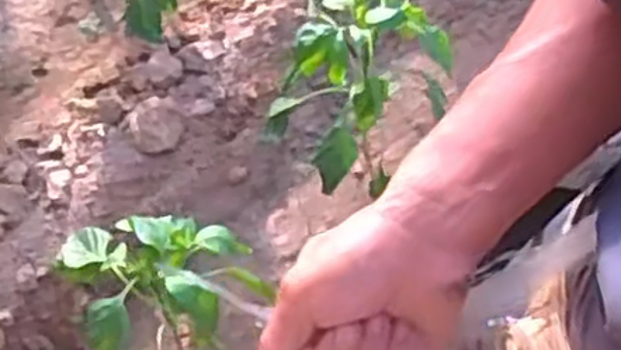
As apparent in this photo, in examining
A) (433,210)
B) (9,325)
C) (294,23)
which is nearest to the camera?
(433,210)

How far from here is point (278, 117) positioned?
1.621m

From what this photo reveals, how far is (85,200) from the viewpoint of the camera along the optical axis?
5.199ft

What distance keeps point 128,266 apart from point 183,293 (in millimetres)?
87

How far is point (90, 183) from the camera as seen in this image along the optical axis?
159.1 cm

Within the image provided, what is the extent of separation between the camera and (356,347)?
50.6cm

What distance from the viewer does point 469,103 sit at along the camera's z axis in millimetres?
504

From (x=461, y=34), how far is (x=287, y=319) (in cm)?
144.9

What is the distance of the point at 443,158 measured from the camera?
49.5 centimetres

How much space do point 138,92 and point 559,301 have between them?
1222mm

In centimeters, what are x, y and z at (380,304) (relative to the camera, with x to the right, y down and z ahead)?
(3.6, 6.8, 49.7)

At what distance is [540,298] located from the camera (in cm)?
60.9

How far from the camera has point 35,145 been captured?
1666 millimetres

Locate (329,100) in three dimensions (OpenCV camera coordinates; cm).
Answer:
(3.3, -12.9, 163.9)

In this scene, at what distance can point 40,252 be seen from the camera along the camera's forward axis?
1568 millimetres

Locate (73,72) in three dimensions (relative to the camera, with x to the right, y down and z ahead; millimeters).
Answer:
(-463, -201, 1845)

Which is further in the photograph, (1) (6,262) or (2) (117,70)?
(2) (117,70)

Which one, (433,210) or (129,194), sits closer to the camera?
(433,210)

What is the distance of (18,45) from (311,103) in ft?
2.116

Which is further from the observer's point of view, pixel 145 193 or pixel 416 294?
pixel 145 193

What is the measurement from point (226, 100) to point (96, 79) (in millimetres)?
308

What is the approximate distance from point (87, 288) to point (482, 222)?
3.815 ft

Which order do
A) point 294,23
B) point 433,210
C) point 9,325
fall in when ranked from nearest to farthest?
point 433,210 → point 9,325 → point 294,23
